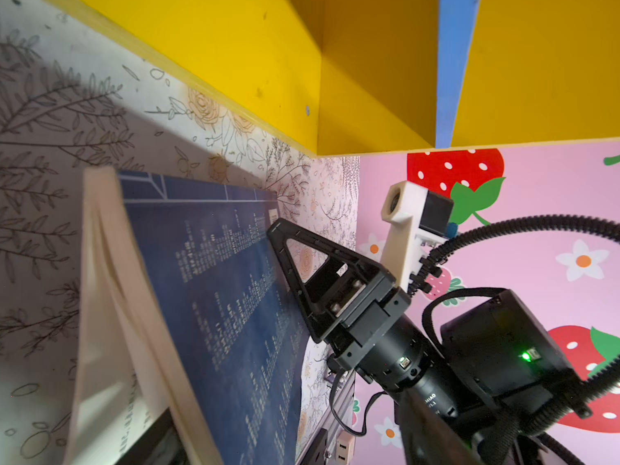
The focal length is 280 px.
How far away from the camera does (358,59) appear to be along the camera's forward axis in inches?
11.58

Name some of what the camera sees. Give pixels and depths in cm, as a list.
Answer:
- cover [216,307]: 10.6 cm

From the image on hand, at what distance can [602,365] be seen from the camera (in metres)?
0.45

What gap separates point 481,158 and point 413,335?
0.43 metres

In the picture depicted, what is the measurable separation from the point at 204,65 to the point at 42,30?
72mm

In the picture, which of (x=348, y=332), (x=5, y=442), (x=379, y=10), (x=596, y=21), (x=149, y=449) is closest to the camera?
(x=149, y=449)

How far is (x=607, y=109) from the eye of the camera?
224 millimetres

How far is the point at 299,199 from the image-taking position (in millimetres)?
309

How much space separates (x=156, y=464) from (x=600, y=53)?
0.35 metres

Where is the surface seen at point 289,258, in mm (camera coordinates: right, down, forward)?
(-15, 17, 190)

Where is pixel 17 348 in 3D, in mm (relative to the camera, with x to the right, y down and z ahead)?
(-109, 40, 96)

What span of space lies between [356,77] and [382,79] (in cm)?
2.7

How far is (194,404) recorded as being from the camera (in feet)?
0.24

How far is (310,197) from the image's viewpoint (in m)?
0.34

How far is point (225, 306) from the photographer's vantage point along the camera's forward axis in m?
0.11

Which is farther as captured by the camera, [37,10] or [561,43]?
[561,43]

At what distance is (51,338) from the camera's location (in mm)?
105
